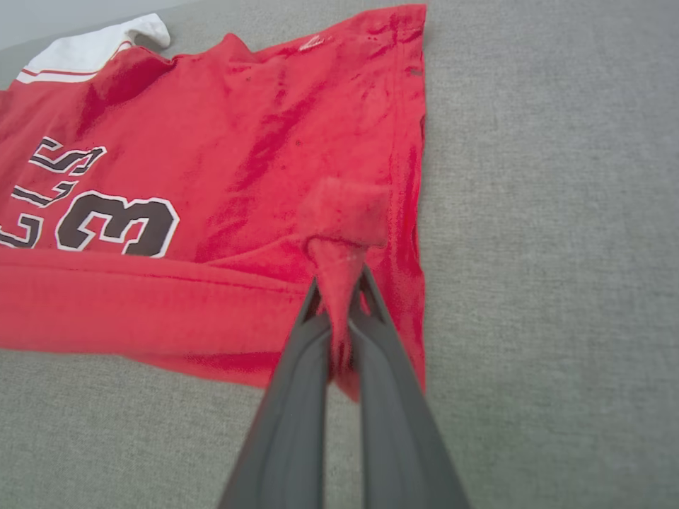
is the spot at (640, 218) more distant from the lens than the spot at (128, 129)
no

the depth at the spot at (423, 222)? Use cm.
16.7 centimetres

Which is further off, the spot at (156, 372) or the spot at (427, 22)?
the spot at (427, 22)

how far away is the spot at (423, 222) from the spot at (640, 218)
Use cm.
9.6 centimetres

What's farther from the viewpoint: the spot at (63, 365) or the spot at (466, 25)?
the spot at (466, 25)

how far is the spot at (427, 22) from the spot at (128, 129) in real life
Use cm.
23.3 centimetres

